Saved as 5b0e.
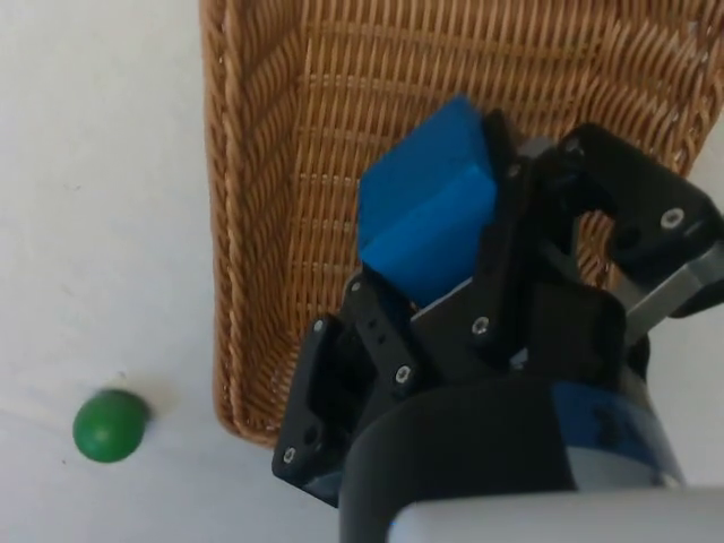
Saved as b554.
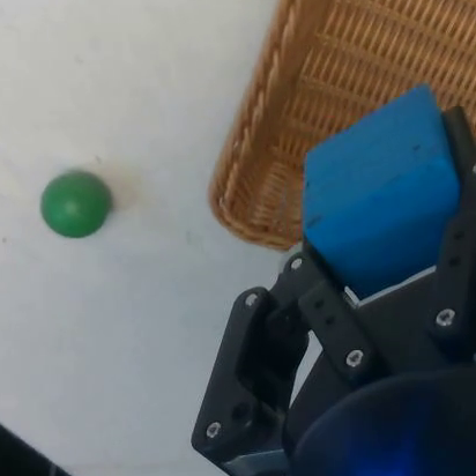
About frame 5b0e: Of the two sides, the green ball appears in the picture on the left.
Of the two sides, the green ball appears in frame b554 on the left.
